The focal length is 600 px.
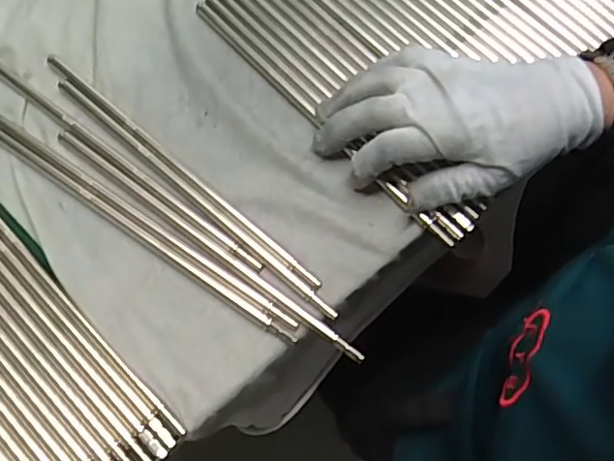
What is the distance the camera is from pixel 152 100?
393 millimetres

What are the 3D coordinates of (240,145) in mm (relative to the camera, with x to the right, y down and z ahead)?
(-43, -54, 382)

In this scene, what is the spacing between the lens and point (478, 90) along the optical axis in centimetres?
34.1

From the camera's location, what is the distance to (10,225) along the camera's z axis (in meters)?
0.37

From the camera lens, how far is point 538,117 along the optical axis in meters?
0.33

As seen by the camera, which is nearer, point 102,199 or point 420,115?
point 420,115

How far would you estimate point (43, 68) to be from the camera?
0.40 m

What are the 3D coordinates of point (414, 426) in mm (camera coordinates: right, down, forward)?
(89, 163, 496)

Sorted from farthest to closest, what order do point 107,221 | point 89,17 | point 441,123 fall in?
point 89,17 > point 107,221 > point 441,123

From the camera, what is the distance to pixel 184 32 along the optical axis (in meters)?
0.41

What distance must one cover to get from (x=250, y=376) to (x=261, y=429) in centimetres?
12.0

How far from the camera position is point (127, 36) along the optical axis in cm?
40.7

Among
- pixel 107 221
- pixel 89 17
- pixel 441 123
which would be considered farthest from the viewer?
pixel 89 17

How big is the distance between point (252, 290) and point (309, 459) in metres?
0.81

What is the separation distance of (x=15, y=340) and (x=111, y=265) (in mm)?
68

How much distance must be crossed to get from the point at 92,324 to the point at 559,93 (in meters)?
0.30

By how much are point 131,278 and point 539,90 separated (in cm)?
26.2

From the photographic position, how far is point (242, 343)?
0.35 m

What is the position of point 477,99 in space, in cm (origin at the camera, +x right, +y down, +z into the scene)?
(9.6, -7.4, 33.5)

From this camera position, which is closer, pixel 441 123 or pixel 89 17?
pixel 441 123

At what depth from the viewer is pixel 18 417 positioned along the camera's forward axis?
1.098ft

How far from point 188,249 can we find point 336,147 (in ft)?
0.36

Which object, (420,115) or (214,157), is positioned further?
(214,157)
